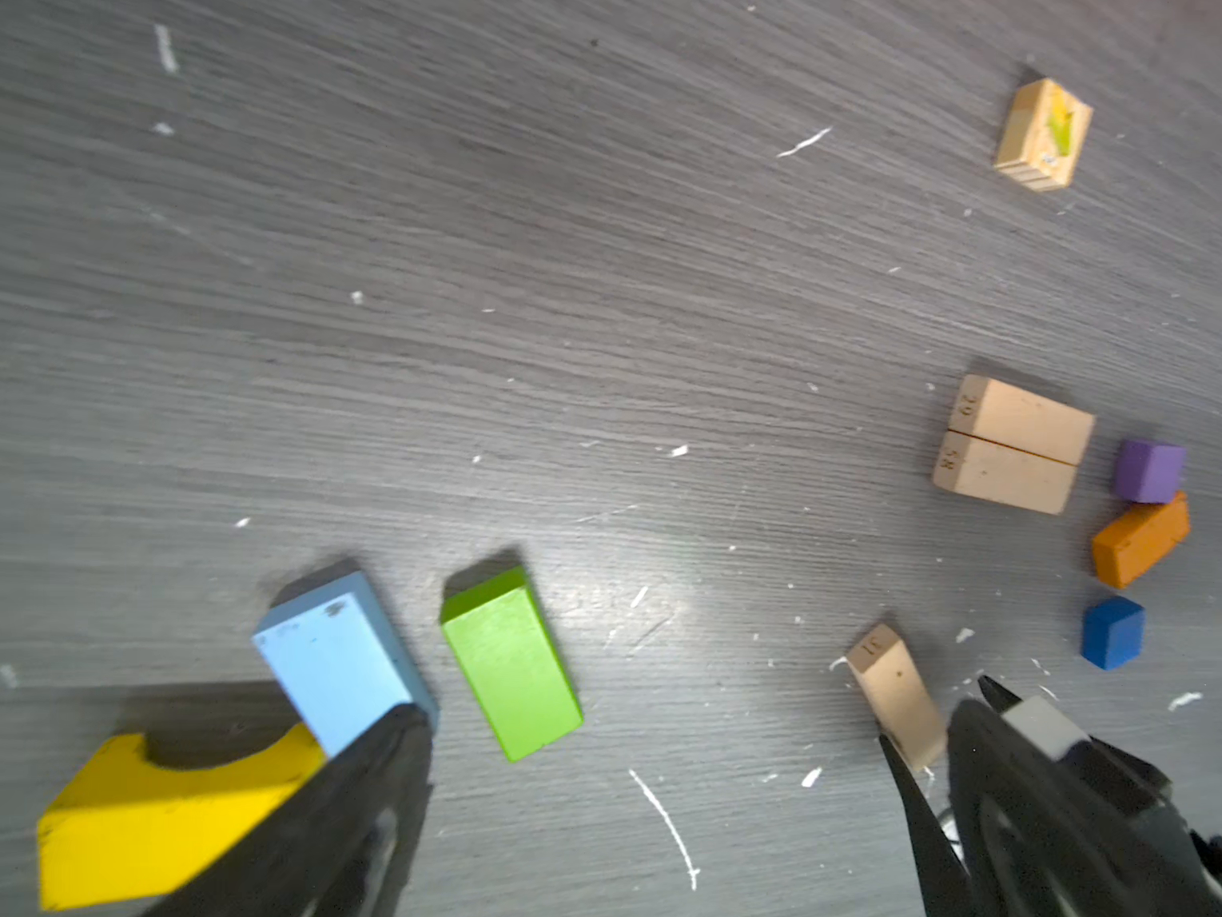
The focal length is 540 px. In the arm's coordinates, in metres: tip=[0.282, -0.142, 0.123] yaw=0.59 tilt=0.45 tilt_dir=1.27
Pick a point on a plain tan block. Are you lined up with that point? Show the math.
Plain tan block: at (879, 659)
Where the gripper would land: (566, 522)
Error right in the image: about 0.138 m
Error up in the image: about -0.076 m
Image right, in the arm's axes = (cos(yaw), sin(yaw)) = (cos(0.59), sin(0.59)) = (0.831, 0.556)
Image up, in the arm's axes = (-sin(yaw), cos(yaw)) = (-0.556, 0.831)
Move = error right * image right + error up * image up = 0.138 * (0.831, 0.556) + (-0.076) * (-0.556, 0.831) = (0.157, 0.014) m
New position = tip + move = (0.282, -0.142) + (0.157, 0.014) = (0.439, -0.128) m
Distance to move = sqrt(0.157^2 + 0.014^2) = 0.158 m
Lined up (within 0.02 m)? 0.158 >= 0.02, so no
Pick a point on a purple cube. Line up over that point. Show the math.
Purple cube: at (1151, 462)
Where the gripper would land: (566, 522)
Error right in the image: about 0.301 m
Error up in the image: about 0.000 m
Image right, in the arm's axes = (cos(yaw), sin(yaw)) = (cos(0.59), sin(0.59)) = (0.831, 0.556)
Image up, in the arm's axes = (-sin(yaw), cos(yaw)) = (-0.556, 0.831)
Move = error right * image right + error up * image up = 0.301 * (0.831, 0.556) + 0.000 * (-0.556, 0.831) = (0.250, 0.167) m
New position = tip + move = (0.282, -0.142) + (0.250, 0.167) = (0.532, 0.025) m
Distance to move = sqrt(0.250^2 + 0.167^2) = 0.301 m
Already lined up (within 0.02 m)? 0.301 >= 0.02, so no
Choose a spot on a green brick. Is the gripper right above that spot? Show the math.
Green brick: at (490, 622)
Where the gripper would land: (566, 522)
Error right in the image: about -0.029 m
Error up in the image: about -0.025 m
Image right, in the arm's axes = (cos(yaw), sin(yaw)) = (cos(0.59), sin(0.59)) = (0.831, 0.556)
Image up, in the arm's axes = (-sin(yaw), cos(yaw)) = (-0.556, 0.831)
Move = error right * image right + error up * image up = -0.029 * (0.831, 0.556) + (-0.025) * (-0.556, 0.831) = (-0.010, -0.037) m
New position = tip + move = (0.282, -0.142) + (-0.010, -0.037) = (0.272, -0.179) m
Distance to move = sqrt((-0.010)^2 + (-0.037)^2) = 0.038 m
Lined up (within 0.02 m)? 0.038 >= 0.02, so no
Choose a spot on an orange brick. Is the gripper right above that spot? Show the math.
Orange brick: at (1135, 542)
Where the gripper would land: (566, 522)
Error right in the image: about 0.302 m
Error up in the image: about -0.043 m
Image right, in the arm's axes = (cos(yaw), sin(yaw)) = (cos(0.59), sin(0.59)) = (0.831, 0.556)
Image up, in the arm's axes = (-sin(yaw), cos(yaw)) = (-0.556, 0.831)
Move = error right * image right + error up * image up = 0.302 * (0.831, 0.556) + (-0.043) * (-0.556, 0.831) = (0.275, 0.132) m
New position = tip + move = (0.282, -0.142) + (0.275, 0.132) = (0.557, -0.010) m
Distance to move = sqrt(0.275^2 + 0.132^2) = 0.305 m
Lined up (within 0.02 m)? 0.305 >= 0.02, so no
